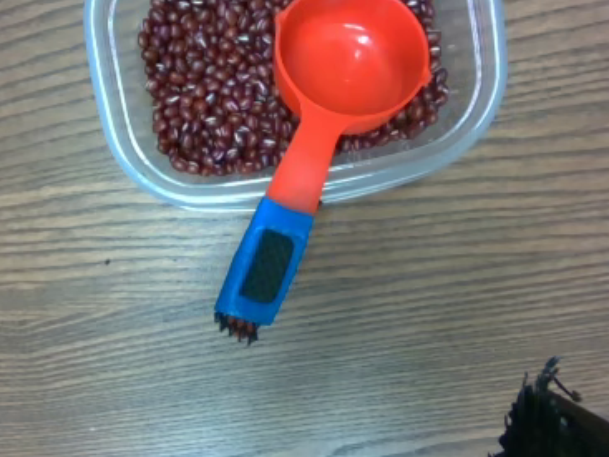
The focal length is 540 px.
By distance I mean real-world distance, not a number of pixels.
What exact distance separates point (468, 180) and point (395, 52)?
0.280ft

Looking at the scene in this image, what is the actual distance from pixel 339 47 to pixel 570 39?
0.409ft

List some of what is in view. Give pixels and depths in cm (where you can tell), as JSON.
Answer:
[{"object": "clear tub", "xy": [110, 17]}, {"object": "red-orange scoop", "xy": [347, 58], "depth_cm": 24.2}]

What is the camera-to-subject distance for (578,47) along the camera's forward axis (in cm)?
28.1

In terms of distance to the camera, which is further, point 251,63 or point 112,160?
point 112,160

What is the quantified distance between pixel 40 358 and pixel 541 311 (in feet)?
0.918

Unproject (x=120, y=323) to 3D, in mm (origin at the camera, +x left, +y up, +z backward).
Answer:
(104, -54, -298)

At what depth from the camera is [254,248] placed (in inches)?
7.92

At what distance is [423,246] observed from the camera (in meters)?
0.295

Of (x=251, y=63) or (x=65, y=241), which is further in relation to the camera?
(x=65, y=241)

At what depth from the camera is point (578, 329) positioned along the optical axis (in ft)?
0.992

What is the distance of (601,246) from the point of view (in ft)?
0.971

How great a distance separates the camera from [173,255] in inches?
11.53

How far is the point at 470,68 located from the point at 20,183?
237 millimetres

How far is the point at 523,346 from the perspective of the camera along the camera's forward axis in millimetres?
303

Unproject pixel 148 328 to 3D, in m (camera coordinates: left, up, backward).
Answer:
(0.088, -0.056, -0.299)

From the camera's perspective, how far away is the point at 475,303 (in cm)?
29.9

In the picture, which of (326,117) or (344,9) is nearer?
(326,117)
